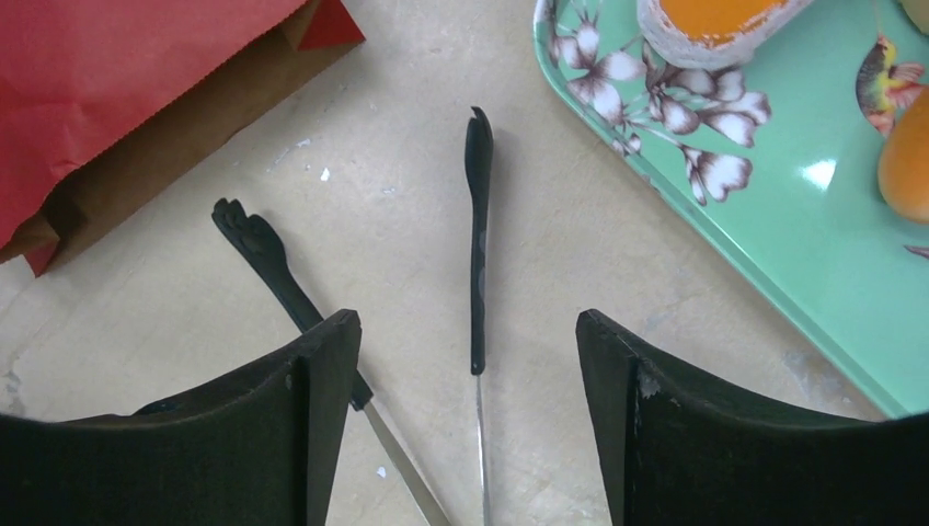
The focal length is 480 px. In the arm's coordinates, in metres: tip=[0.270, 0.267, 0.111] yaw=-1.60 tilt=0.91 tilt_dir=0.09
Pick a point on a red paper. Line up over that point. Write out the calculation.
Red paper: pixel (101, 57)
Where the gripper would land: (498, 301)
Error right in the picture ~ -0.170 m
Error up in the picture ~ 0.111 m
Picture right, in the arm's axes = (cos(yaw), sin(yaw)) = (cos(-1.60), sin(-1.60)) = (-0.029, -1.000)
Picture up, in the arm's axes = (-sin(yaw), cos(yaw)) = (1.000, -0.029)
Move = error right * picture right + error up * picture up = -0.170 * (-0.029, -1.000) + 0.111 * (1.000, -0.029) = (0.116, 0.167) m
Goal = tip + move = (0.270, 0.267) + (0.116, 0.167) = (0.386, 0.434) m
Distance to move = sqrt(0.116**2 + 0.167**2) = 0.203 m
Lined up before the move (within 0.02 m)? 0.203 >= 0.02, so no
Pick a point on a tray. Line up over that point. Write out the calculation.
Tray: pixel (749, 139)
Where the gripper would land: (498, 301)
Error right in the picture ~ 0.122 m
Error up in the picture ~ 0.079 m
Picture right, in the arm's axes = (cos(yaw), sin(yaw)) = (cos(-1.60), sin(-1.60)) = (-0.029, -1.000)
Picture up, in the arm's axes = (-sin(yaw), cos(yaw)) = (1.000, -0.029)
Move = error right * picture right + error up * picture up = 0.122 * (-0.029, -1.000) + 0.079 * (1.000, -0.029) = (0.075, -0.124) m
Goal = tip + move = (0.270, 0.267) + (0.075, -0.124) = (0.345, 0.143) m
Distance to move = sqrt(0.075**2 + (-0.124)**2) = 0.145 m
Lined up before the move (within 0.02 m)? 0.145 >= 0.02, so no
